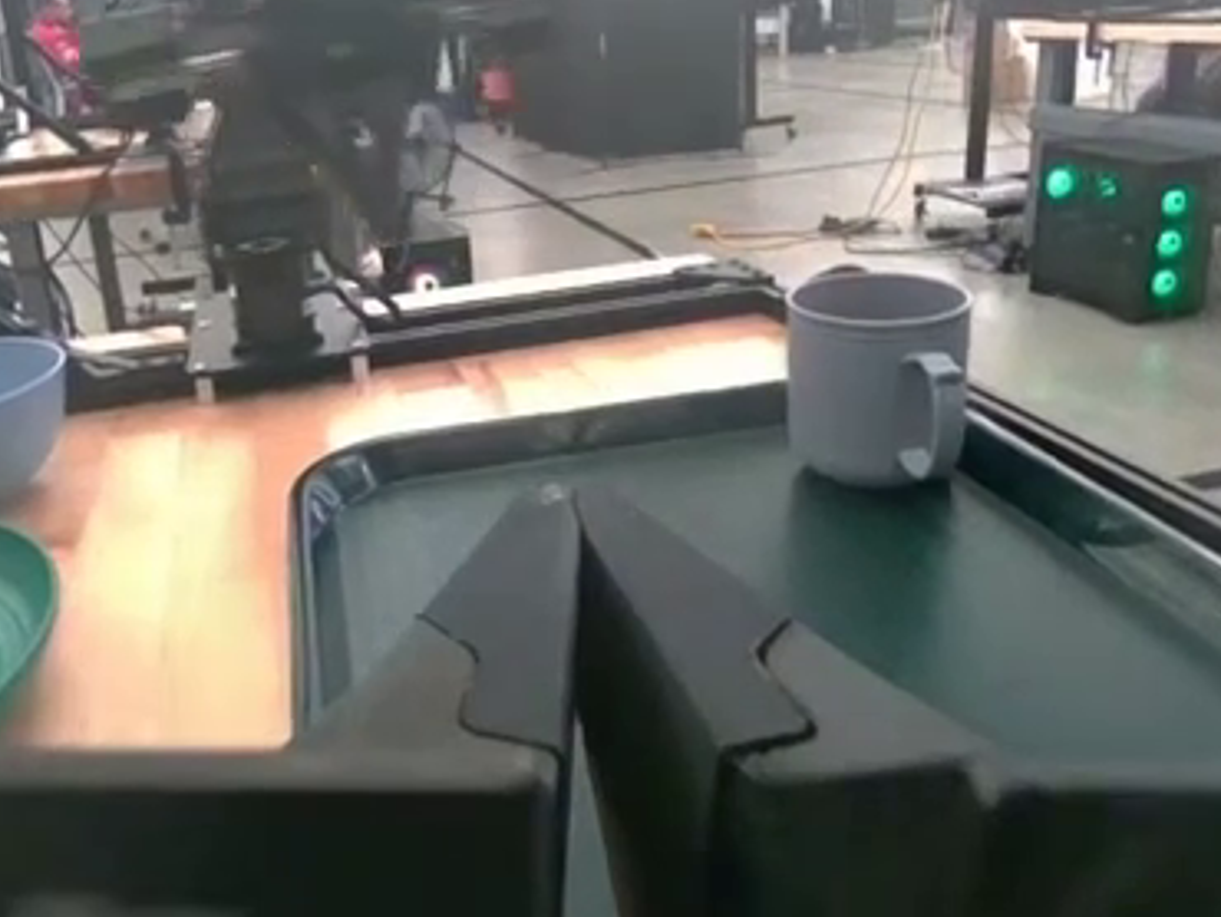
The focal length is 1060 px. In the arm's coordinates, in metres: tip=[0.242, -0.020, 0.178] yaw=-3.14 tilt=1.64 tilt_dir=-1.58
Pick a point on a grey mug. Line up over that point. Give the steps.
Grey mug: pixel (876, 328)
Where the gripper would land: below the picture
Error right in the picture ≈ 0.175 m
Error up in the picture ≈ 0.395 m
Picture right, in the arm's axes = (cos(yaw), sin(yaw)) = (cos(-3.14), sin(-3.14)) = (-1.000, -0.002)
Picture up, in the arm's axes = (-sin(yaw), cos(yaw)) = (0.002, -1.000)
Move = error right * picture right + error up * picture up = 0.175 * (-1.000, -0.002) + 0.395 * (0.002, -1.000) = (-0.174, -0.395) m
New position = tip + move = (0.242, -0.020) + (-0.174, -0.395) = (0.068, -0.415) m
Distance to move = sqrt((-0.174)^2 + (-0.395)^2) = 0.432 m
Lined up before the move (within 0.02 m)? 0.432 >= 0.02, so no
